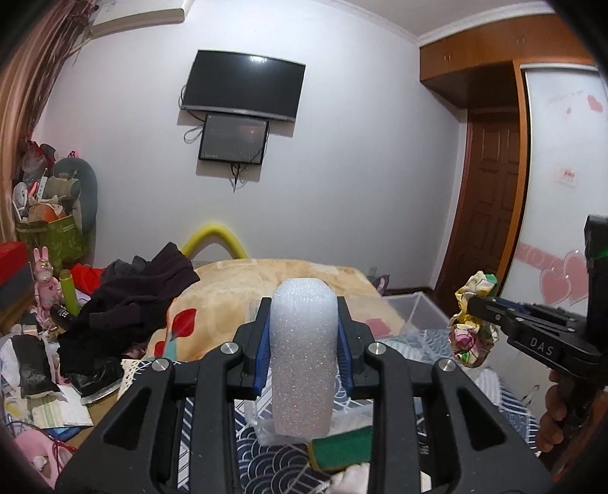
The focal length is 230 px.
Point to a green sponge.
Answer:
(342, 448)

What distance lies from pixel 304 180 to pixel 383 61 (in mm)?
1236

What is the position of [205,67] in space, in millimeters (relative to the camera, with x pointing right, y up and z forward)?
(-599, 1081, 1011)

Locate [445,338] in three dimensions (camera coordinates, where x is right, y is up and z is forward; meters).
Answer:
(0.185, -0.121, 0.248)

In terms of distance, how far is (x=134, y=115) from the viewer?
3.313 feet

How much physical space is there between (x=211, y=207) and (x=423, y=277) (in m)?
2.053

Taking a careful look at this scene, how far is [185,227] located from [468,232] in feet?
7.606

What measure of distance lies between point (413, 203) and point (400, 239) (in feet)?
1.089

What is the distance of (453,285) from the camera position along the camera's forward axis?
1902 mm

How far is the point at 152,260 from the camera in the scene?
27.96 inches

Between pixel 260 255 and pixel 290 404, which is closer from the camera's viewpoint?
pixel 290 404

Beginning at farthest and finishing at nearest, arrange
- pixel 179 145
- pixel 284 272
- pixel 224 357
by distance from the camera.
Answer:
pixel 179 145 > pixel 284 272 > pixel 224 357

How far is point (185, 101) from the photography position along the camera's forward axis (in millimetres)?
1058

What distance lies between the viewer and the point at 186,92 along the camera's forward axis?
3.411ft

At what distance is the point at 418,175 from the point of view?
1765mm

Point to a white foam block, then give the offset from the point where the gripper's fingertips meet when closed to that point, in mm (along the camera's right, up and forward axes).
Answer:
[304, 357], offset (0, -14, -36)

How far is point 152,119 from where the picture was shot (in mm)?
1066

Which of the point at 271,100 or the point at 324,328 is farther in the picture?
the point at 271,100

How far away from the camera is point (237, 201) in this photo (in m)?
1.416
